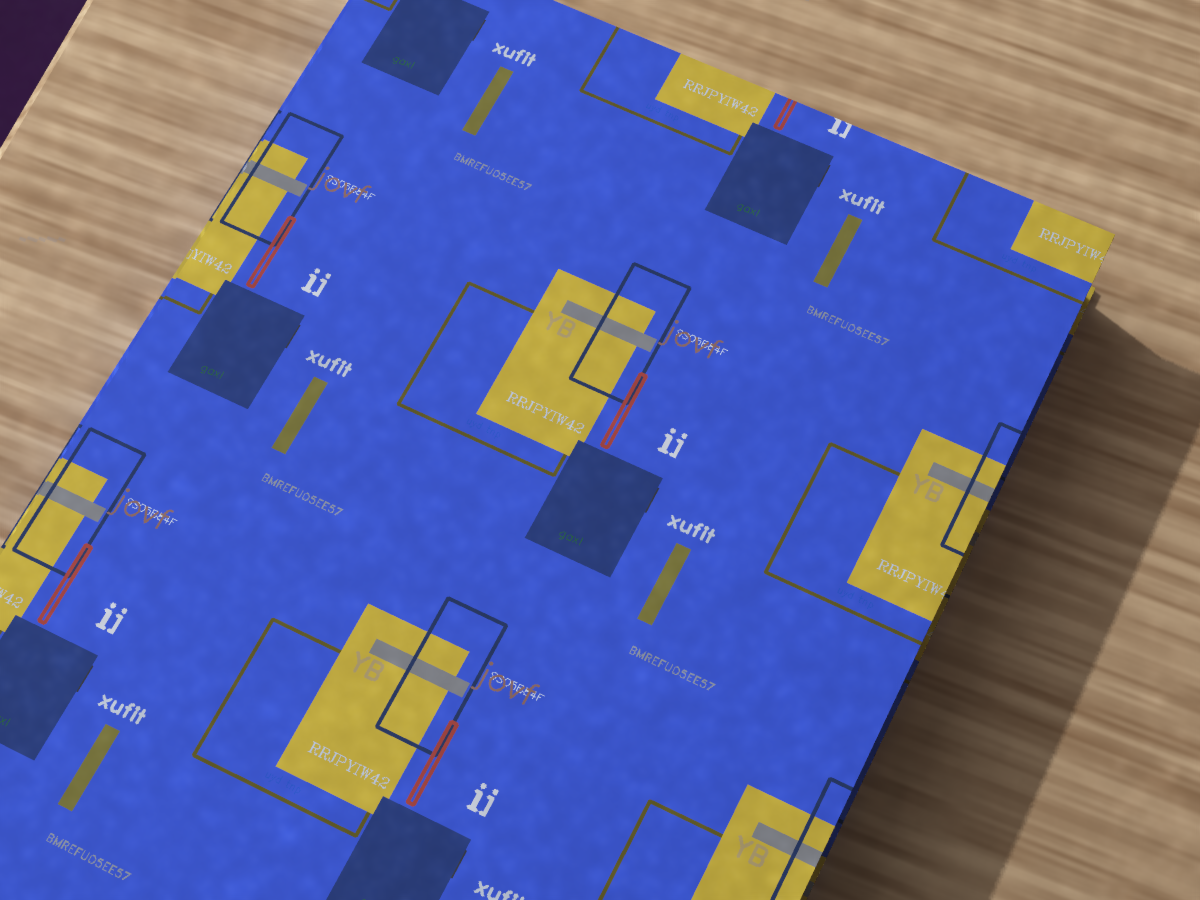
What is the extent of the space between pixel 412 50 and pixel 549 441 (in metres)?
0.072

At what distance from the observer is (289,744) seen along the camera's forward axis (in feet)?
1.144

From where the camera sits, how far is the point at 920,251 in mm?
378

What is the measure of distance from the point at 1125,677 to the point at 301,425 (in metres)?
0.129

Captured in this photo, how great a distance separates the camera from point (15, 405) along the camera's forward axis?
15.41 inches

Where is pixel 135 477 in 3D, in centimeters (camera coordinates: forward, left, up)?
(36.5, 6.9, -0.4)

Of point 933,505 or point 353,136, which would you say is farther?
point 353,136

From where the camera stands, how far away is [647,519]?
0.361 m

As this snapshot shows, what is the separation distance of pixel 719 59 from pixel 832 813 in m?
0.136

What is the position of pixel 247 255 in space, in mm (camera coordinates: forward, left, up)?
(380, 54, 30)

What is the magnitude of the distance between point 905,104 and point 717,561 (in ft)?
0.315

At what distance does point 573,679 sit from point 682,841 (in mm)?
28

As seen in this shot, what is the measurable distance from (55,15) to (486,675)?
3.943ft

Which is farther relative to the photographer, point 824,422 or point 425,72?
point 425,72

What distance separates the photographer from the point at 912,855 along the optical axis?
0.360 m

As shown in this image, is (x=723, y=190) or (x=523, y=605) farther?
(x=723, y=190)

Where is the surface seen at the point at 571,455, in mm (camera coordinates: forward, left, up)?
(366, 4, -1)

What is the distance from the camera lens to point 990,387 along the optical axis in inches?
14.52

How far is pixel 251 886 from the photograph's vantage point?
341mm

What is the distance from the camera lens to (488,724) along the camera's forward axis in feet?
1.147

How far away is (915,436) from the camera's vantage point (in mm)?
366
